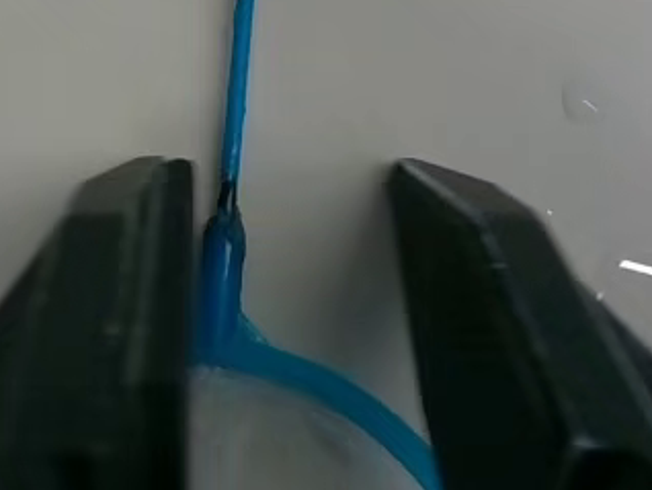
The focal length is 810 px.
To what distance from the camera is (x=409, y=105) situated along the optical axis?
0.340 ft

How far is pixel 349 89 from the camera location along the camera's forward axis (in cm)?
10.2

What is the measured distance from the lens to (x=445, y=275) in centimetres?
8.1

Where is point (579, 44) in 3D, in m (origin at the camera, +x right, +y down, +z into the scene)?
(0.033, -0.027, 0.108)

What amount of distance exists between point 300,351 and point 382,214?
20mm

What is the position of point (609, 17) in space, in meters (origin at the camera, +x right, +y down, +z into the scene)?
(0.038, -0.031, 0.109)

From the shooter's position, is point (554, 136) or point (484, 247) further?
point (554, 136)

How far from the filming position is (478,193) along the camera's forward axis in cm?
8.8

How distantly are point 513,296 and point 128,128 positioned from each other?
0.169 ft

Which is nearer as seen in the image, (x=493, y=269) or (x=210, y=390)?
(x=493, y=269)

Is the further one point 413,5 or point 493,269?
point 413,5

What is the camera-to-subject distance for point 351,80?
0.335 feet

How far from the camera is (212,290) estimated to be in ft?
0.326

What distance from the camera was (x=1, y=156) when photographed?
3.72 inches

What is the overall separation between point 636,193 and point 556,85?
18mm

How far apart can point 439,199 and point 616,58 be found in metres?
0.041

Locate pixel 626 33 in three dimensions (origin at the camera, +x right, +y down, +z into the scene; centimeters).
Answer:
(4.0, -2.8, 10.9)

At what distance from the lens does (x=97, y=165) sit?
0.097 m

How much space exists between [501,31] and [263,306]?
0.155 feet

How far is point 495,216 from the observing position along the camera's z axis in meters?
0.078

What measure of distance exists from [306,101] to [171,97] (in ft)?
0.056
